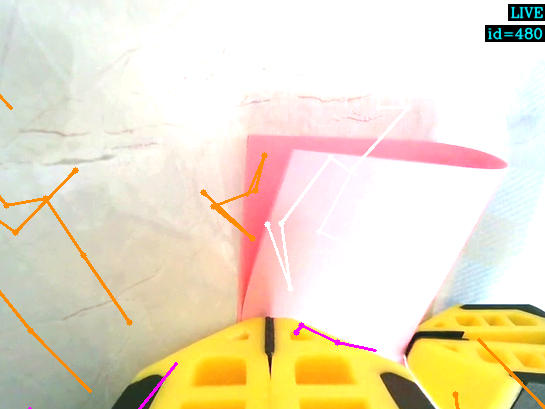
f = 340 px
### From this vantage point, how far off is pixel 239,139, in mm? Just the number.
74

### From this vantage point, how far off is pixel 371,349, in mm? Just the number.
137

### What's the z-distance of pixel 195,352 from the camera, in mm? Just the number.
70

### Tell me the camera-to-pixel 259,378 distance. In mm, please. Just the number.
61

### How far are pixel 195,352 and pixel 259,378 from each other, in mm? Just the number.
16

